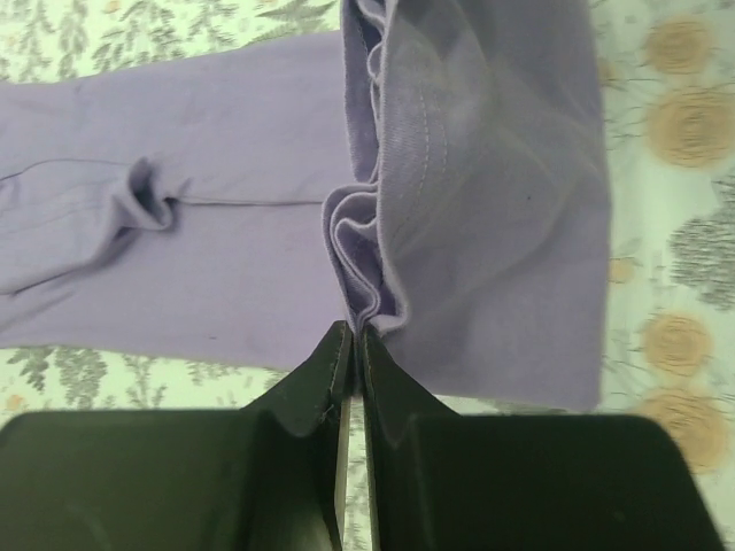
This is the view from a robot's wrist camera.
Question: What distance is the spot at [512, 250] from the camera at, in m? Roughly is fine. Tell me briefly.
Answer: Relative to the camera, the spot at [512, 250] sits at a depth of 0.19 m.

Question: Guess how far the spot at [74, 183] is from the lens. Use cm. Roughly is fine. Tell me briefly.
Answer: The spot at [74, 183] sits 36 cm from the camera.

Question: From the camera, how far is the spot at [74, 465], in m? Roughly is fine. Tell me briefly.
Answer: In camera coordinates, the spot at [74, 465] has a depth of 0.03 m.

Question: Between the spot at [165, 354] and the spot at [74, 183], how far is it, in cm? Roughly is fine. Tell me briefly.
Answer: The distance of the spot at [74, 183] from the spot at [165, 354] is about 16 cm.

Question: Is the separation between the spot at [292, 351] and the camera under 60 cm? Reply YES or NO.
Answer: YES

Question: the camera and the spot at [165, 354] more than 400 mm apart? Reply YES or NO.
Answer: NO

